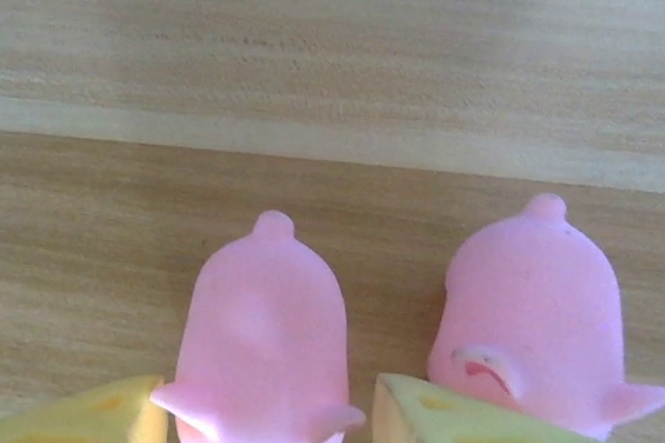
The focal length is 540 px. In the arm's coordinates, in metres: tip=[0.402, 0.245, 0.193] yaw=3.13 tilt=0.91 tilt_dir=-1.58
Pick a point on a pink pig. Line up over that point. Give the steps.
Pink pig: pixel (261, 362)
Going straight down, the gripper lands at: (271, 403)
Error right in the picture ≈ -0.002 m
Error up in the picture ≈ 0.004 m
Picture right, in the arm's axes = (cos(yaw), sin(yaw)) = (cos(3.13), sin(3.13)) = (-1.000, 0.012)
Picture up, in the arm's axes = (-sin(yaw), cos(yaw)) = (-0.012, -1.000)
Move = error right · picture right + error up · picture up = -0.002 · (-1.000, 0.012) + 0.004 · (-0.012, -1.000) = (0.002, -0.004) m
Target = tip + move = (0.402, 0.245) + (0.002, -0.004) = (0.404, 0.241) m
Distance to move = √(0.002² + (-0.004)²) = 0.004 m
Lined up before the move (within 0.02 m)? 0.004 < 0.02, so yes
